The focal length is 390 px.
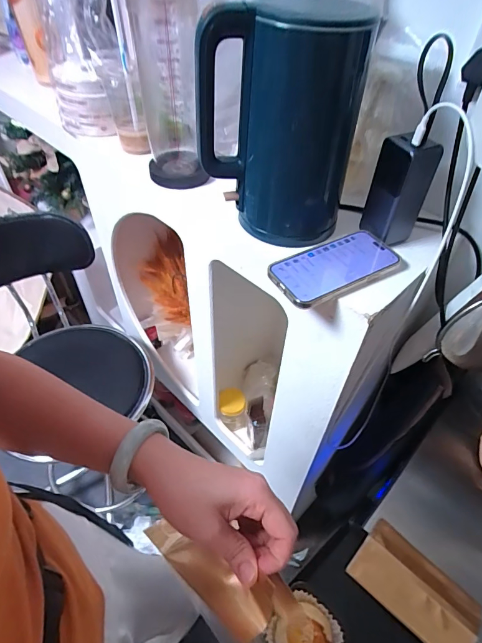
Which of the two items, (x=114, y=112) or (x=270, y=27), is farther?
(x=114, y=112)

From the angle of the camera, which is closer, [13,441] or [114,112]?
[13,441]

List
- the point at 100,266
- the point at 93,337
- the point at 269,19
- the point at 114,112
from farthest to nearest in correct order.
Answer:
the point at 100,266 → the point at 93,337 → the point at 114,112 → the point at 269,19

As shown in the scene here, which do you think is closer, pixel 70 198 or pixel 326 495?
pixel 326 495

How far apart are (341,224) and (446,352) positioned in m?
0.236

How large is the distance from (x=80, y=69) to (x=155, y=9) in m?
0.275

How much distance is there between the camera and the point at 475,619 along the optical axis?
422mm

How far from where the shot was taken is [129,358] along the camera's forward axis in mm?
1038

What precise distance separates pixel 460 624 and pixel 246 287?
0.718 m

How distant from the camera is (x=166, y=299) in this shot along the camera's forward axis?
1.079 metres

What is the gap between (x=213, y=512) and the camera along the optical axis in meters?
0.275

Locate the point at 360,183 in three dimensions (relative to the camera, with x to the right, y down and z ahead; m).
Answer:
(0.190, -0.219, 0.619)

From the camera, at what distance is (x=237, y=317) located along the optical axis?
105.0cm

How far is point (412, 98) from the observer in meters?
0.504

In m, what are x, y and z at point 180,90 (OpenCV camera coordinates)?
(-0.092, -0.351, 0.599)

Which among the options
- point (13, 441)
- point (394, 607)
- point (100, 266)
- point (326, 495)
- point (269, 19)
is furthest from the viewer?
point (100, 266)

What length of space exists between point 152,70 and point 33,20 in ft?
1.212

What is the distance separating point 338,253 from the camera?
1.642ft

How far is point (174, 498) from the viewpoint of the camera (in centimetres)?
28.2

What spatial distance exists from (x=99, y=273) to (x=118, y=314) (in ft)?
0.487

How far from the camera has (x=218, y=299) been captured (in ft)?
3.364

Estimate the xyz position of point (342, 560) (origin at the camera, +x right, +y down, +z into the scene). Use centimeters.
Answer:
(12.3, 29.1, 46.7)

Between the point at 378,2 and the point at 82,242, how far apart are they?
2.477ft
